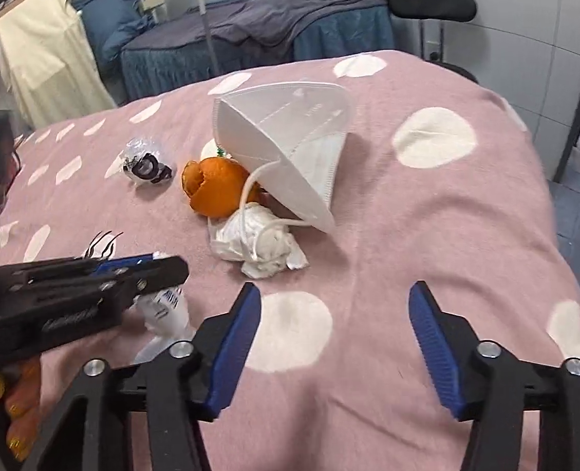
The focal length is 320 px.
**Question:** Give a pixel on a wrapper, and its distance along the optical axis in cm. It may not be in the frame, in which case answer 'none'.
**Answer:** [166, 313], 17.8 cm

